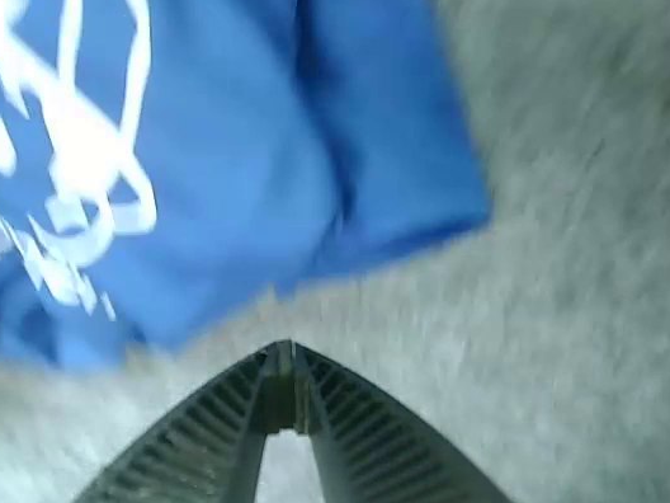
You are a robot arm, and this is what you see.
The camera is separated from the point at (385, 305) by 23.0 centimeters.
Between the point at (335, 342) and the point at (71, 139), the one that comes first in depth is the point at (71, 139).
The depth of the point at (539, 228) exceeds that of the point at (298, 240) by 3.9 centimeters.
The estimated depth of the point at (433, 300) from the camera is 22.8 centimeters.
